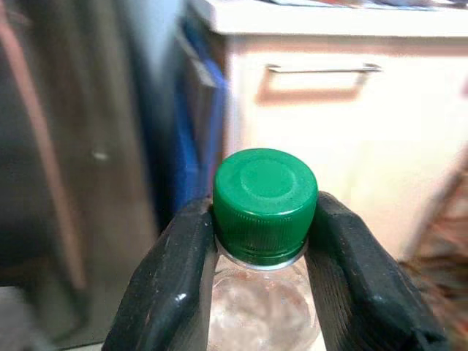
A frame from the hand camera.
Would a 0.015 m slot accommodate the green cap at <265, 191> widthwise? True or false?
False
